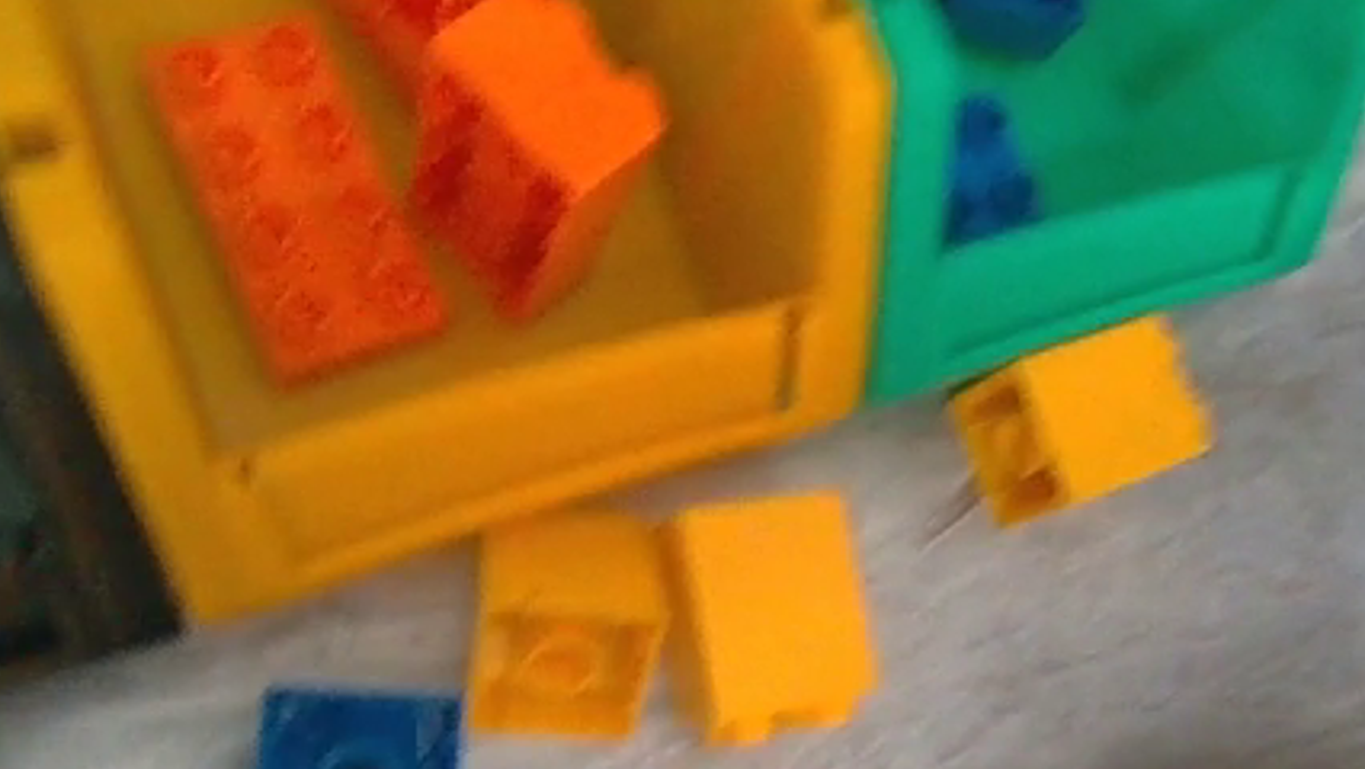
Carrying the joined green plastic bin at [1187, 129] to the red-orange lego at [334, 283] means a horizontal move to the left in the frame.
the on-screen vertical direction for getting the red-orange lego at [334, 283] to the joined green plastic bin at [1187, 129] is up
